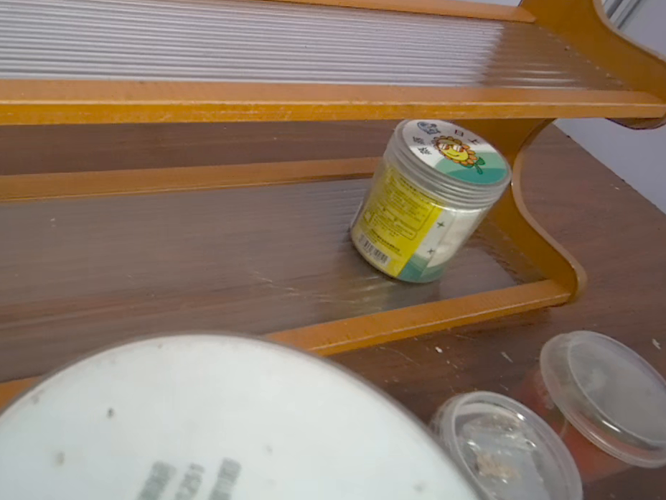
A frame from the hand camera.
<question>Compute the norm of the vector from the sunflower lid seen at (455, 149) to point (516, 429).</question>
<answer>around 18.3 cm</answer>
<question>The sunflower lid seen at (455, 149) is how far from the camera?</question>
<answer>around 38.0 cm</answer>
<question>What is the Euclidean distance between point (315, 62) and point (534, 0)?</question>
<answer>around 26.9 cm</answer>
<question>Check: point (315, 62) nearer than 10 cm to camera? (Y/N)</question>
<answer>N</answer>
